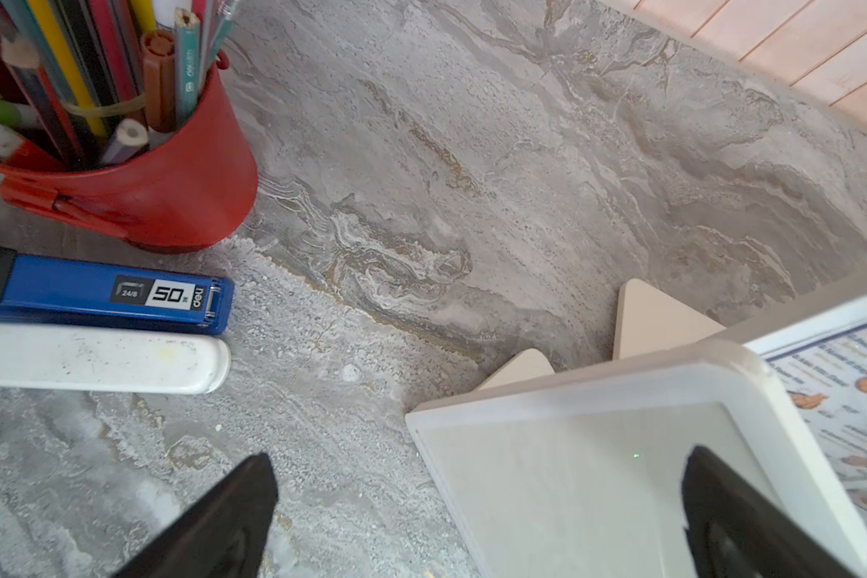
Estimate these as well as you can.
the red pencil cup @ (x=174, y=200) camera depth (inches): 8
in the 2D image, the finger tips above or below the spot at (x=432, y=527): above
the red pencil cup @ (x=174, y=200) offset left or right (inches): left: 6
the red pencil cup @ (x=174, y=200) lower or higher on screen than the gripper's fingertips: higher
